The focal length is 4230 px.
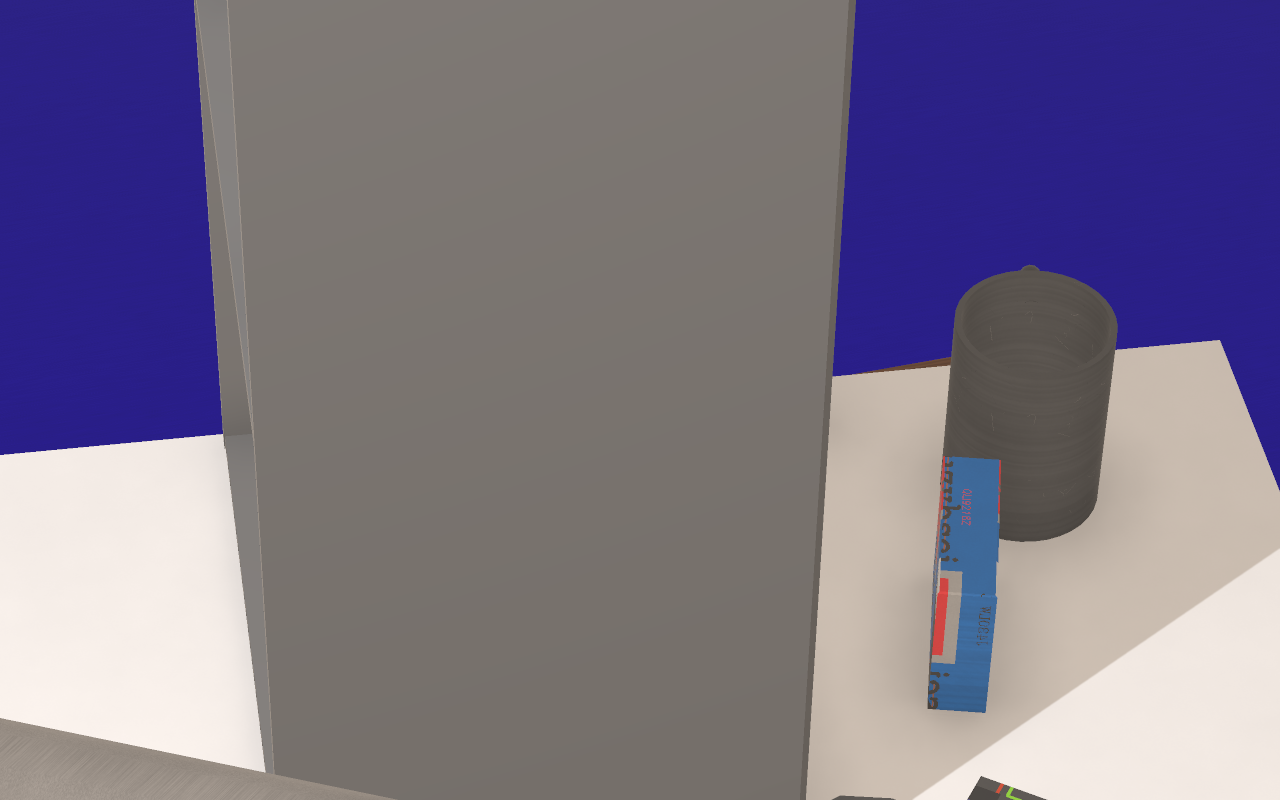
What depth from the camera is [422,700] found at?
1691mm

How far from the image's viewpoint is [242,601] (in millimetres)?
1919

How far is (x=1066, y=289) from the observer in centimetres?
194.1

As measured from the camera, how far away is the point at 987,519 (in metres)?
1.861

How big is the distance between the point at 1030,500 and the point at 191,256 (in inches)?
63.96

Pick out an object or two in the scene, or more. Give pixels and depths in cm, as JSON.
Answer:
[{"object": "mug", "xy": [1033, 395], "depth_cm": 189.6}]

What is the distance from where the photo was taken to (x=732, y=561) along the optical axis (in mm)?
1666

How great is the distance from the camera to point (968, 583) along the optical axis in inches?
72.08

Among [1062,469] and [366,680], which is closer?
[366,680]

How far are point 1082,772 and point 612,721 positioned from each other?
9.68 inches

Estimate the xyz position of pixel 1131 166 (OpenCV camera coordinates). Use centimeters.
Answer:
(41.5, -19.7, 356.8)

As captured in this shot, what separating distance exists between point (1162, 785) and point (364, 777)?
0.363 metres

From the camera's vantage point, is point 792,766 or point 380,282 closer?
point 380,282

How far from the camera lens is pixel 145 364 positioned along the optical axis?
336.1 cm

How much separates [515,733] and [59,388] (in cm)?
168.2

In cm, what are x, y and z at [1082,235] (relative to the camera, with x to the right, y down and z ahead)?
(36.6, -13.6, 349.9)

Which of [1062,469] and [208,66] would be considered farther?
[1062,469]

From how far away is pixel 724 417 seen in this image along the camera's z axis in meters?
1.614
